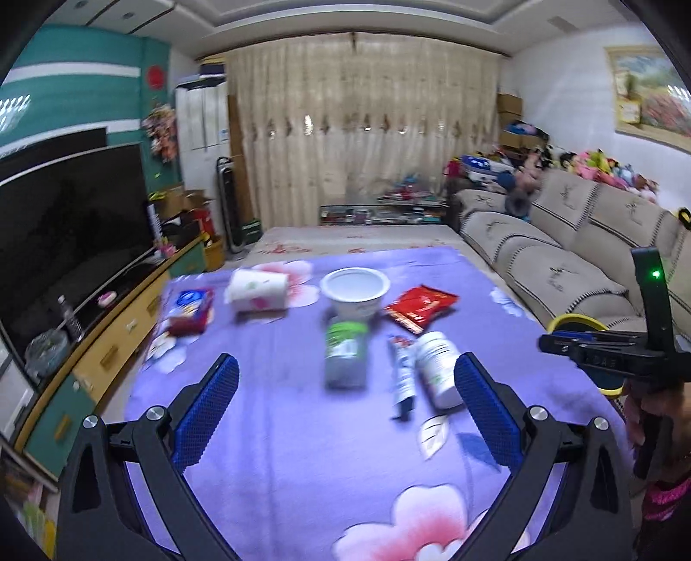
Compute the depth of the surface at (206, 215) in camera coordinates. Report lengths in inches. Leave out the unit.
83.7
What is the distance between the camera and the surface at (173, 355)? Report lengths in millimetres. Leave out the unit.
319
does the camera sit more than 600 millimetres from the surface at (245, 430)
No
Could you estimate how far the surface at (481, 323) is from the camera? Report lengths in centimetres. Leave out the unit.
36.7
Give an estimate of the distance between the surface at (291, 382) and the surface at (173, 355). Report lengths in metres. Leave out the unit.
0.190
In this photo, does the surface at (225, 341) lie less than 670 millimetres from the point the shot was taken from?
Yes
